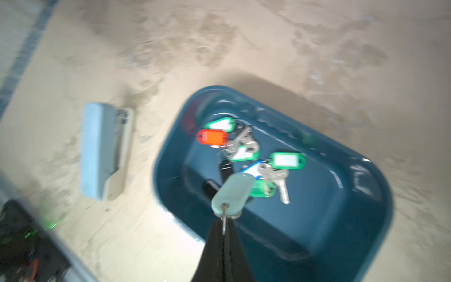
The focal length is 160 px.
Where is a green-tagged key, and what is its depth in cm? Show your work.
Location: (282, 160)
Edges: (269, 160), (306, 161)
Span in the image = √((306 − 269)² + (161 − 160)²) = 37 px
Physical span ≈ 5.1 cm
Depth = focal length × physical span / span in the image = 160 × 5.1 / 37 = 22.1 cm
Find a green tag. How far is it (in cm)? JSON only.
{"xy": [257, 192], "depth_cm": 23.2}
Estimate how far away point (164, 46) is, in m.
0.296
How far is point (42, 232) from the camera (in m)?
0.314
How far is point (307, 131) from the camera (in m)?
0.170
